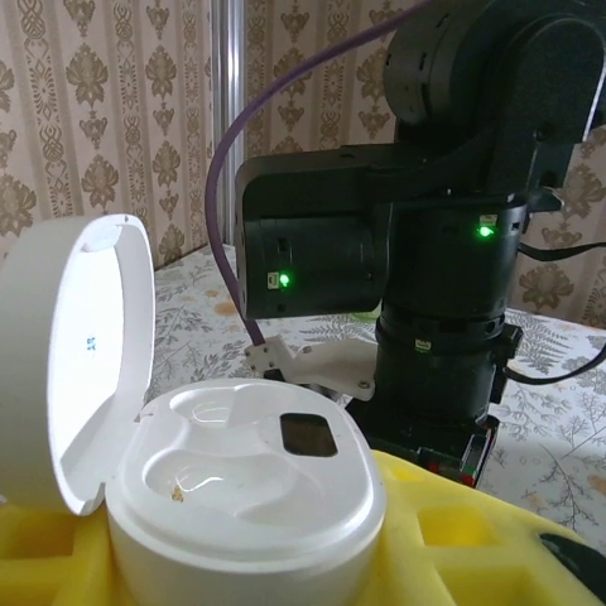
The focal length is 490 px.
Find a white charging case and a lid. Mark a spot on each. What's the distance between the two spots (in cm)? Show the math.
White charging case: pixel (241, 489), depth: about 6.6 cm
Lid: pixel (67, 337), depth: about 7.9 cm
Gap in the image plane: about 3.4 cm
Depth gap = 7.9 - 6.6 = 1.3 cm
Straight-line distance = sqrt(gap in the image plane^2 + depth gap^2) = sqrt(3.4^2 + 1.3^2) = 3.6 cm
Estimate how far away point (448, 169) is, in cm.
18.1
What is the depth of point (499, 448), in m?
0.44
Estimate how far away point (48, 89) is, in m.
0.58
